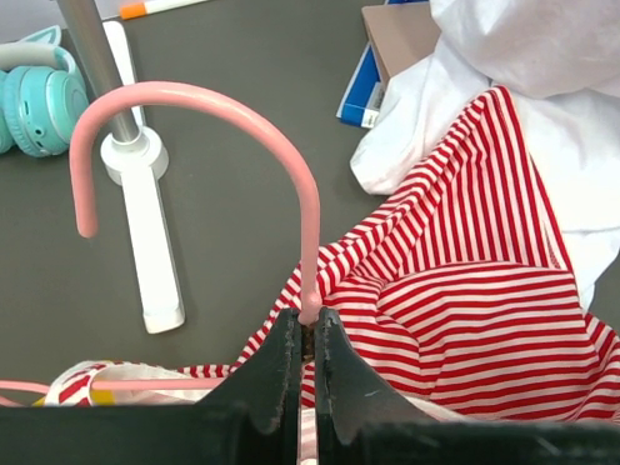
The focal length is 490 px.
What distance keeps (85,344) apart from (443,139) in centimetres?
34.1

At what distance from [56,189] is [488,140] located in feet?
1.305

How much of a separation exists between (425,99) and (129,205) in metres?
0.280

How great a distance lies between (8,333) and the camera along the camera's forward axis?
39.8 centimetres

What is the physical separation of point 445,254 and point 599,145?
0.503 feet

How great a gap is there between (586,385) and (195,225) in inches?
13.16

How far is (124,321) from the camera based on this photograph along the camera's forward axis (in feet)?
1.317

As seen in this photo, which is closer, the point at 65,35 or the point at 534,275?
the point at 534,275

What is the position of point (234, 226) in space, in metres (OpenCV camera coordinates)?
(-0.069, -0.005, 0.446)

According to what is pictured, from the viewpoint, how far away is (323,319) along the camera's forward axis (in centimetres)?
13.2

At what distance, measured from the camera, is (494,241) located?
402mm

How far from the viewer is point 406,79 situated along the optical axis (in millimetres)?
463

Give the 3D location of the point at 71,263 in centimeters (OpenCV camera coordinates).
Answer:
(-21.1, 2.7, 42.9)

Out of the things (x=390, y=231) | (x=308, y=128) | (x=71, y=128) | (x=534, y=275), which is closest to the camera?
(x=534, y=275)

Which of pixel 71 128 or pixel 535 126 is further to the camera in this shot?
pixel 71 128

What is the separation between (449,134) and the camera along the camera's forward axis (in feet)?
1.338

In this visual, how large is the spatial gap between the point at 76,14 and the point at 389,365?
1.040 ft

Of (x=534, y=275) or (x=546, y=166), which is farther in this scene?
(x=546, y=166)

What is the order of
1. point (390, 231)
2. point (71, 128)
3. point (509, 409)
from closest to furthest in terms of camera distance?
point (509, 409) → point (390, 231) → point (71, 128)

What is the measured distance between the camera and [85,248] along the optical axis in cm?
43.6

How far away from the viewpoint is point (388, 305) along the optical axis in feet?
1.166

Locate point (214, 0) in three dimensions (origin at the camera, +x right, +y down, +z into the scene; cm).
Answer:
(-11.6, -28.1, 60.5)

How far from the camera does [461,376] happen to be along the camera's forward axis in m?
0.326
